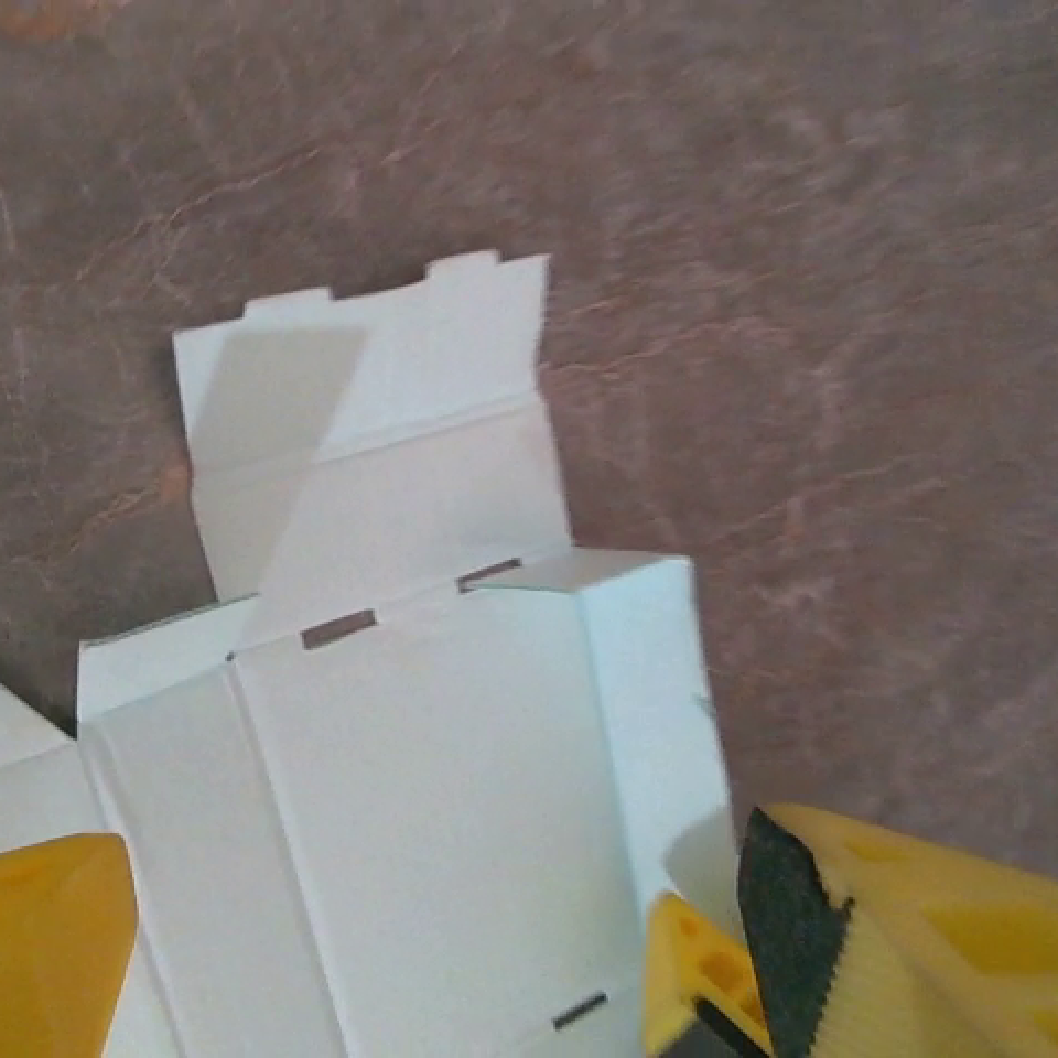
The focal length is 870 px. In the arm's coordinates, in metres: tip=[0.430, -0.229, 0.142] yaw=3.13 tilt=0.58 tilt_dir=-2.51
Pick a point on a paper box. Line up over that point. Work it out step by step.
Paper box: at (406, 781)
Spot straight below the gripper: (191, 627)
Gap right in the picture: about 0.055 m
Gap up in the picture: about -0.048 m
Picture right, in the arm's axes = (cos(yaw), sin(yaw)) = (cos(3.13), sin(3.13)) = (-1.000, 0.012)
Picture up, in the arm's axes = (-sin(yaw), cos(yaw)) = (-0.012, -1.000)
Move = gap right * picture right + gap up * picture up = 0.055 * (-1.000, 0.012) + (-0.048) * (-0.012, -1.000) = (-0.054, 0.049) m
New position = tip + move = (0.430, -0.229) + (-0.054, 0.049) = (0.376, -0.180) m
Length of the move = sqrt((-0.054)^2 + 0.049^2) = 0.073 m
Lined up before the move (within 0.02 m)? 0.073 >= 0.02, so no
